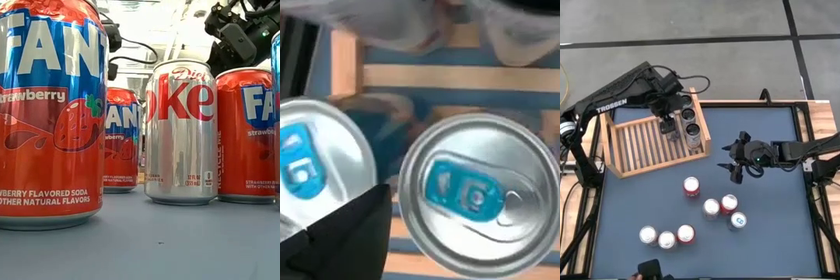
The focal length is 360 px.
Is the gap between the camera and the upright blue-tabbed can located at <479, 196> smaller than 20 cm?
yes
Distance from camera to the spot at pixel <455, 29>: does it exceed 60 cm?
no
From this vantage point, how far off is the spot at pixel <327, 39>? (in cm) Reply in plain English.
Looks like 25.6 cm.
